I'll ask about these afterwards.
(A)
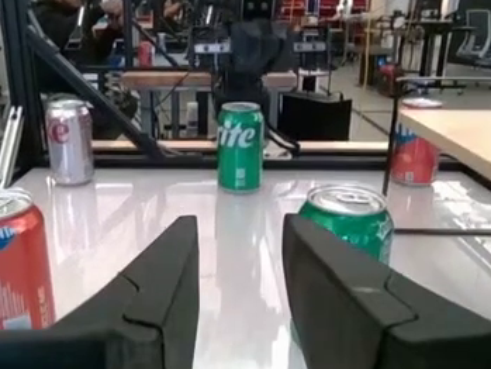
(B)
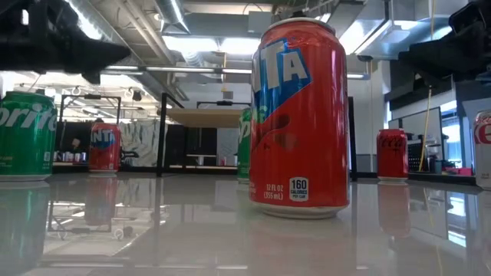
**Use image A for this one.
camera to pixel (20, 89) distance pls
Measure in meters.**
about 0.703 m

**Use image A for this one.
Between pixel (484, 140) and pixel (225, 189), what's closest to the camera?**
pixel (484, 140)

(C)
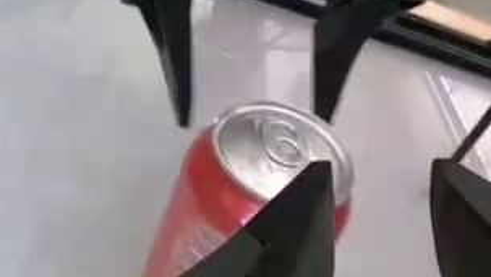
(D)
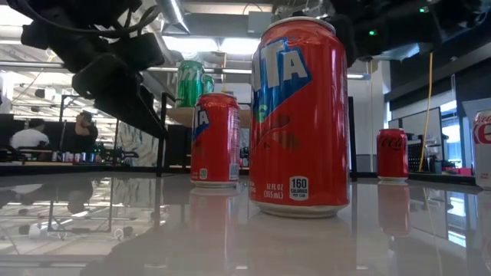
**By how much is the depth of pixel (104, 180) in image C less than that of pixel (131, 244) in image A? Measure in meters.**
0.184 m

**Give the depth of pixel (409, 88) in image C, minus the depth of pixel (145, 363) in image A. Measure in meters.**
0.456 m

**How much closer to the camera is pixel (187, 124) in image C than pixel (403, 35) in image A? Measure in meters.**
4.379 m

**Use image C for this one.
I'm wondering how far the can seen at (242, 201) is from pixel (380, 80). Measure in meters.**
about 0.361 m

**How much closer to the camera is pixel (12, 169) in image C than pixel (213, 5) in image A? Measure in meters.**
0.278 m

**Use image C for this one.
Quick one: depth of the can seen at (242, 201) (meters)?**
about 0.170 m

